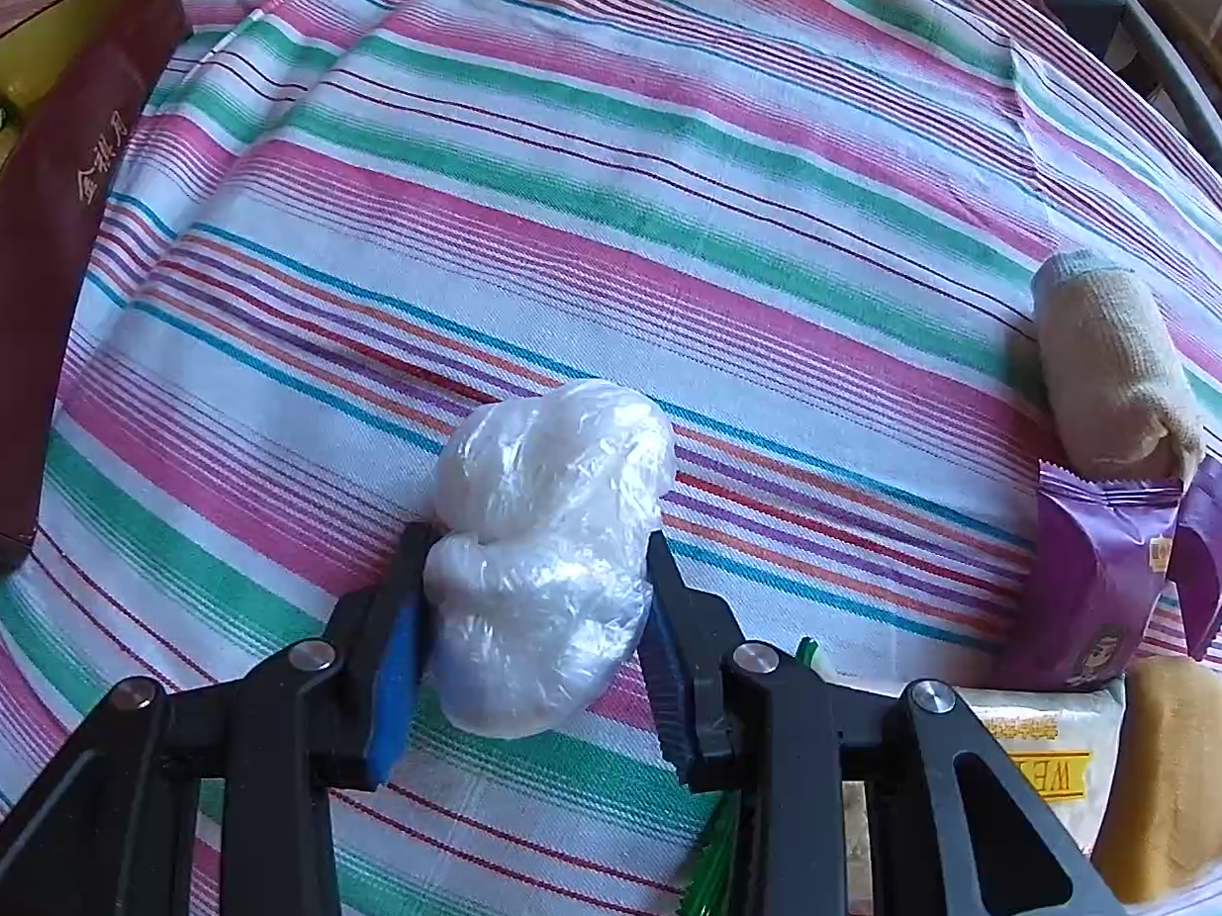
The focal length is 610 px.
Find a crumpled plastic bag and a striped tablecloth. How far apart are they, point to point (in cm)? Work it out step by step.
Crumpled plastic bag: pixel (549, 561), depth ≈ 9.1 cm
Striped tablecloth: pixel (632, 164), depth ≈ 17.5 cm
Difference across the image ≈ 9.8 cm
Depth difference = 17.5 − 9.1 = 8.4 cm
Straight-line distance = √(difference across the image² + depth difference²) = √(9.8² + 8.4²) = 12.9 cm
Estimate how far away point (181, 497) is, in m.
0.128
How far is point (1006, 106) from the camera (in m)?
0.194
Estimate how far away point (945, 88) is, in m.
0.198
